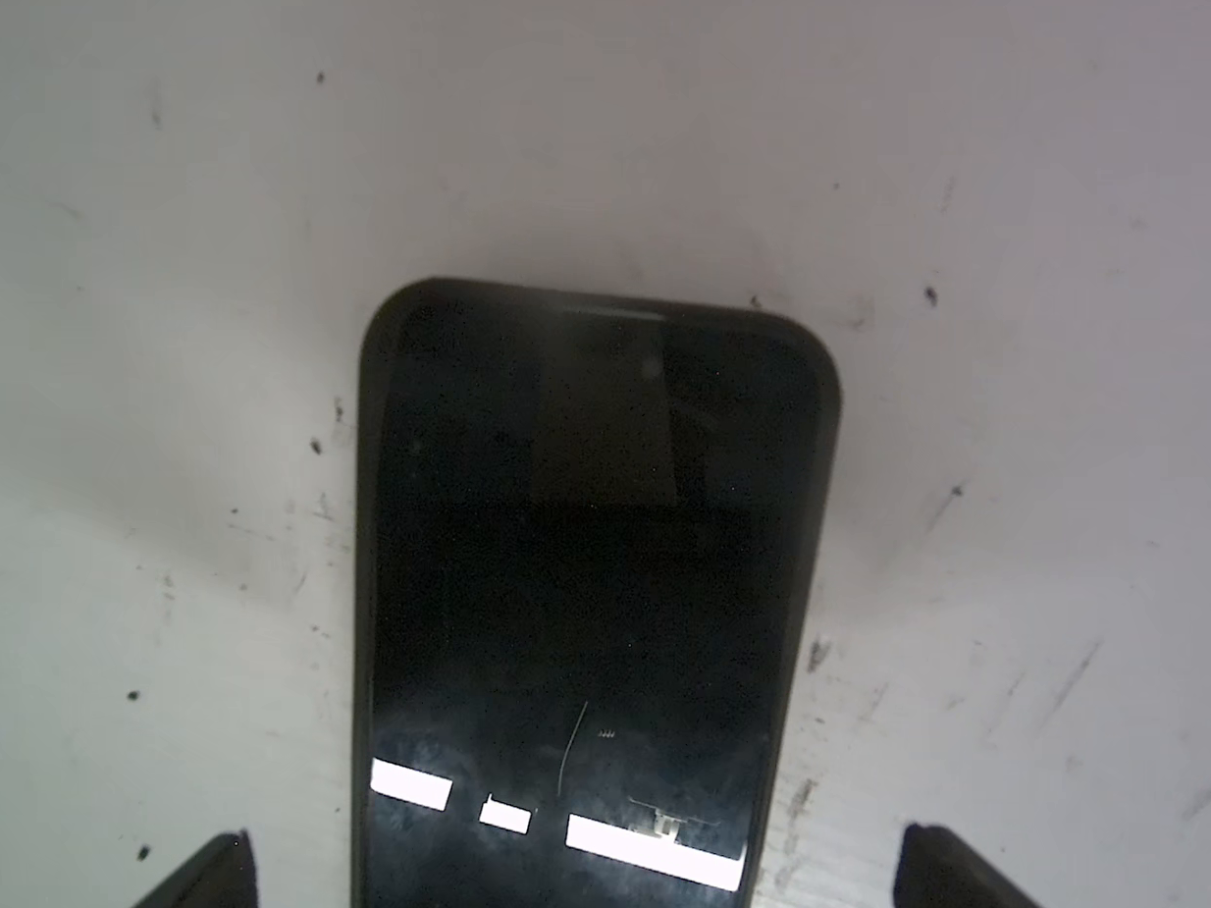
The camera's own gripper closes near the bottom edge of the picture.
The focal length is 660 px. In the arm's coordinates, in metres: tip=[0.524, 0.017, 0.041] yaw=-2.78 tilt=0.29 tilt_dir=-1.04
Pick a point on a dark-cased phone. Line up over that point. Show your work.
Dark-cased phone: pixel (591, 575)
Where the gripper would land: (582, 775)
Error right in the image ≈ 0.001 m
Error up in the image ≈ 0.035 m
Image right, in the arm's axes = (cos(yaw), sin(yaw)) = (cos(-2.78), sin(-2.78)) = (-0.935, -0.354)
Image up, in the arm's axes = (-sin(yaw), cos(yaw)) = (0.354, -0.935)
Move = error right × image right + error up × image up = 0.001 × (-0.935, -0.354) + 0.035 × (0.354, -0.935) = (0.011, -0.033) m
New position = tip + move = (0.524, 0.017) + (0.011, -0.033) = (0.535, -0.016) m
Distance to move = √(0.011² + (-0.033)²) = 0.035 m
Lined up to begin with (within 0.02 m)? 0.035 ≥ 0.02, so no
